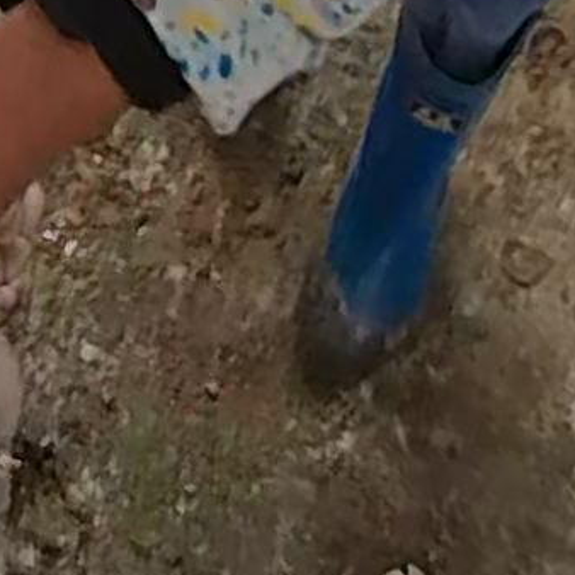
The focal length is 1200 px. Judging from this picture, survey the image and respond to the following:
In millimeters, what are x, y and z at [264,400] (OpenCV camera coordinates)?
(-18, 89, 930)

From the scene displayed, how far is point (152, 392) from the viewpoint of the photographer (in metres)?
0.936

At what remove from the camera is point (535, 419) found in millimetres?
926

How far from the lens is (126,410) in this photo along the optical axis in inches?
36.55

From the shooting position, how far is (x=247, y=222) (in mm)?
979

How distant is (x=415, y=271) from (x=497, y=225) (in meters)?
0.112

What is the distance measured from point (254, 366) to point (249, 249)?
0.099 metres

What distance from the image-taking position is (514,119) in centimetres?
101.0

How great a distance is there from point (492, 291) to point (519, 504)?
0.171m

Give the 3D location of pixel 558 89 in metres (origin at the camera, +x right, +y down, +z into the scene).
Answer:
(0.224, -0.163, 1.012)

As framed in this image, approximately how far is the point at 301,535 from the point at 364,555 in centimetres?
4.8

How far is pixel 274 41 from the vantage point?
0.289m

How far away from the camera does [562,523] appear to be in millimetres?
913

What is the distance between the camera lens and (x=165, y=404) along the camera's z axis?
0.933m

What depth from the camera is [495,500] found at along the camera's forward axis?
2.981 feet

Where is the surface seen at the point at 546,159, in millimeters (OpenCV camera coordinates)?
(212, -105, 1001)

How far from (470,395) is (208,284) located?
225 millimetres
